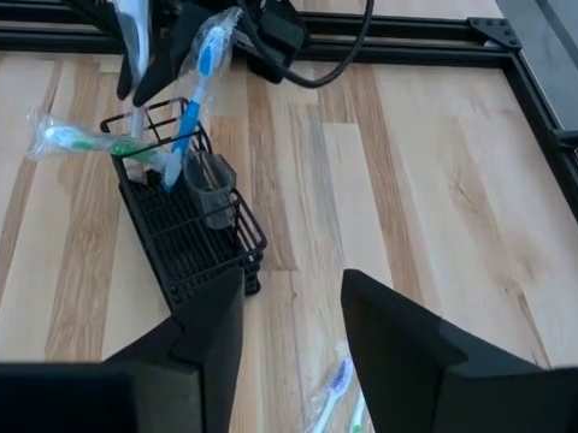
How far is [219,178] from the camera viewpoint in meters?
0.292

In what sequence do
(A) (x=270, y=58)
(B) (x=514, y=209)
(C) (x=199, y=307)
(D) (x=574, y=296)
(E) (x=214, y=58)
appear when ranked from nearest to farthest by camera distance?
1. (C) (x=199, y=307)
2. (E) (x=214, y=58)
3. (A) (x=270, y=58)
4. (D) (x=574, y=296)
5. (B) (x=514, y=209)

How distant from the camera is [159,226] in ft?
1.187

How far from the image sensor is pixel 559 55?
215.4 centimetres

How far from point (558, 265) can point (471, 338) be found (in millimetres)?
432

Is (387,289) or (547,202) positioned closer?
(387,289)

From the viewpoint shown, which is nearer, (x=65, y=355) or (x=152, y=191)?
(x=65, y=355)

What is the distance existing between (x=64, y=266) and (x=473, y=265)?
395 mm

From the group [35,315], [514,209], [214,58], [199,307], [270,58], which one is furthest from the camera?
[514,209]

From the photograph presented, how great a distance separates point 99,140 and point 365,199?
0.275m

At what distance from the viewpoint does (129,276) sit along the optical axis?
343mm

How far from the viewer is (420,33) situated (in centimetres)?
56.0

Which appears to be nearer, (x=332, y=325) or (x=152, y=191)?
(x=332, y=325)

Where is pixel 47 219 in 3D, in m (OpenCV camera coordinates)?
(-0.232, 0.003, 0.355)

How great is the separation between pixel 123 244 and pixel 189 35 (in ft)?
0.654

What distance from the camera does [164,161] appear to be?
0.338 metres

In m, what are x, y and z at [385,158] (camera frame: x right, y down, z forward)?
(0.110, -0.067, 0.457)

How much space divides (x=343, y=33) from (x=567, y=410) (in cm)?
57.0

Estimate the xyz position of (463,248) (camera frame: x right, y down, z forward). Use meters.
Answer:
(0.177, 0.033, 0.415)

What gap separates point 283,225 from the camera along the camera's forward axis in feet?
1.294

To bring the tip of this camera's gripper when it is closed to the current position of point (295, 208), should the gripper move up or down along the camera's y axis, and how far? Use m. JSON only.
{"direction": "up", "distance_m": 0.027}

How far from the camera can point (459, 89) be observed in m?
0.533

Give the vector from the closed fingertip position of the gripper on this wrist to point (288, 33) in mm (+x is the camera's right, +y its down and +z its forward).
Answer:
(-2, -145, 160)

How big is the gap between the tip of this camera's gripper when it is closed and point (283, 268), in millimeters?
264

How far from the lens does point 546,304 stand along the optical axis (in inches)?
15.72

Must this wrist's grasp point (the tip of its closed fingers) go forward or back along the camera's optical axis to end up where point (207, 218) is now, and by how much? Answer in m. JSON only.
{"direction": "forward", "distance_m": 0.175}

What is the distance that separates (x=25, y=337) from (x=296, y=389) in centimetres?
22.8
